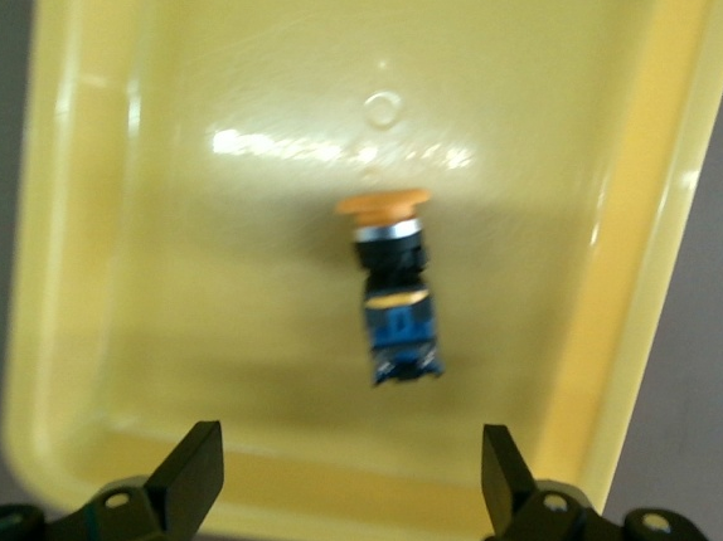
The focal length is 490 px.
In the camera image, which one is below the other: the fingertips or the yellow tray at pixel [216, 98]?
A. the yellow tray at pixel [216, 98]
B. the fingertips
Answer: B
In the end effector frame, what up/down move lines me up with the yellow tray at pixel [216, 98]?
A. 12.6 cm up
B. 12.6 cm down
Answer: A
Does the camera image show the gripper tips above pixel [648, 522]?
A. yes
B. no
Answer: A
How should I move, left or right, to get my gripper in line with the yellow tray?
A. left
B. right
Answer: A
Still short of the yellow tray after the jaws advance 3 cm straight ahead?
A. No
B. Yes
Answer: B
